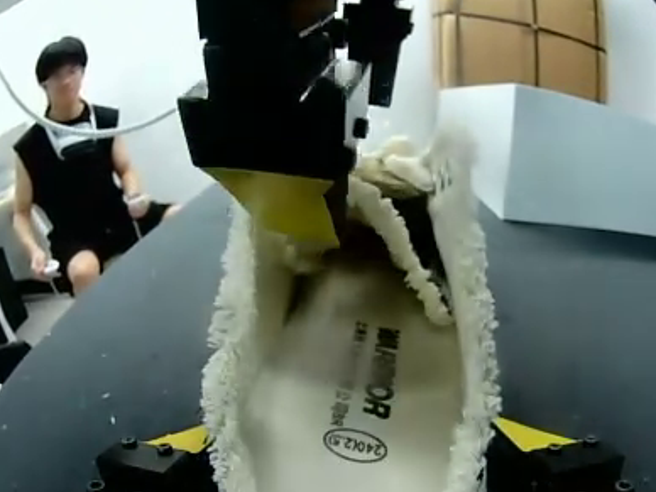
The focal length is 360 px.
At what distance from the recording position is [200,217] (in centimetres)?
38.9

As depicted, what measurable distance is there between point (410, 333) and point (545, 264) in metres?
0.184

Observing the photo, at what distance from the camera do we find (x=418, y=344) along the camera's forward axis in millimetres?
119

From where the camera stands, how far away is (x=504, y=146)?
0.325 meters

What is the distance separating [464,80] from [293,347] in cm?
141.6

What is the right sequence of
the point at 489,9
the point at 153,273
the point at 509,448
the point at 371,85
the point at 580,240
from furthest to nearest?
the point at 489,9
the point at 580,240
the point at 153,273
the point at 371,85
the point at 509,448

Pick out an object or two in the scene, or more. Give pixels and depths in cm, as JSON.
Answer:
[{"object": "printed insole", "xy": [362, 394], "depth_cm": 10.3}]

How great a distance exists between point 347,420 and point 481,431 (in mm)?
40

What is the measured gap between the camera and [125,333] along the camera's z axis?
18.4cm

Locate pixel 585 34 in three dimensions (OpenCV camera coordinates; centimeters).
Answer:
(108.2, -100.7, 107.6)

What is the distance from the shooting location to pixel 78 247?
1022 mm

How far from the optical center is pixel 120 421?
4.81 inches

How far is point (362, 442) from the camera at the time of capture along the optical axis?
0.283ft

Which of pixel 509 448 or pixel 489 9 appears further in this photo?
pixel 489 9

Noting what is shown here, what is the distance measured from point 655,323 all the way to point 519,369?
129mm

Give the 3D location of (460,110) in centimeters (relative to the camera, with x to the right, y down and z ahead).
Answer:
(18.9, -20.6, 47.9)

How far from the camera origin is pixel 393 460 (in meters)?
0.079

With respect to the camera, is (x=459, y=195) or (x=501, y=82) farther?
(x=501, y=82)
